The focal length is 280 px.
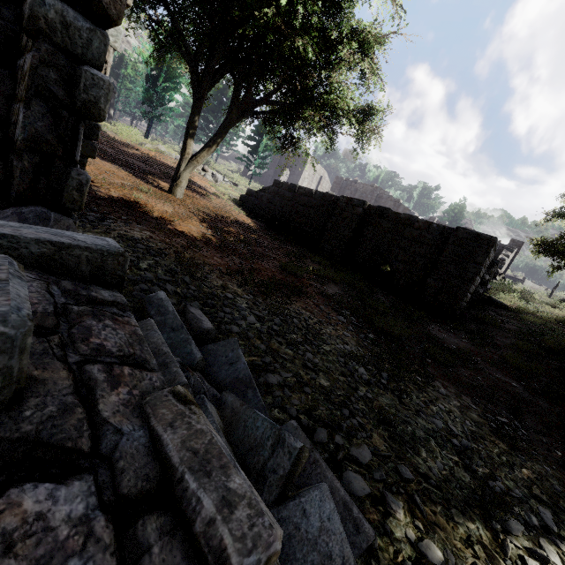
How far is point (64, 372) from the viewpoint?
1024 mm

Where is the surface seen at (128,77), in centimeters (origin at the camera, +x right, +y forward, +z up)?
(-1967, 3606, 2620)

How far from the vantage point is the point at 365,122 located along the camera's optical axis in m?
11.9

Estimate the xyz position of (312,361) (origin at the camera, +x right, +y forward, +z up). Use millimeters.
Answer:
(466, 4320, -1208)

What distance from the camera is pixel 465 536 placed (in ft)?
8.45

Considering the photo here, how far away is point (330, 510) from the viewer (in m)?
1.69

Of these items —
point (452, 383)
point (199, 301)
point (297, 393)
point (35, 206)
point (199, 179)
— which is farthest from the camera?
point (199, 179)

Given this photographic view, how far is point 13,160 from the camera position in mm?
2303

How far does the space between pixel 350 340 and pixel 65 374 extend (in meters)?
5.15

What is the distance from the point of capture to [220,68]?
10.1 metres

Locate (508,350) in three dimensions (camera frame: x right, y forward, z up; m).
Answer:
(6.59, 8.22, -1.96)

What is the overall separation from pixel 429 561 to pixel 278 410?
170 cm

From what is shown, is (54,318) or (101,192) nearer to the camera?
(54,318)

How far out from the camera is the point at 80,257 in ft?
5.53

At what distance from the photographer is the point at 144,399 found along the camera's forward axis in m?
1.17

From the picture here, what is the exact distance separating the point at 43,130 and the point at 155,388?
244cm

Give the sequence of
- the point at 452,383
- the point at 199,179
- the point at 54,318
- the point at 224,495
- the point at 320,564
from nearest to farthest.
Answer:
the point at 224,495, the point at 54,318, the point at 320,564, the point at 452,383, the point at 199,179

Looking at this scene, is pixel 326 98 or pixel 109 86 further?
pixel 326 98

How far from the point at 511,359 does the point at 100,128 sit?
11.4 metres

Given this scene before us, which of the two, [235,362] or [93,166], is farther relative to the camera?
[93,166]

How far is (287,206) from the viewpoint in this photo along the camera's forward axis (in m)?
15.3

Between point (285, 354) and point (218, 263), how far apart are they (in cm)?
322

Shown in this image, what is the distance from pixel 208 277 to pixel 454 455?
475 centimetres
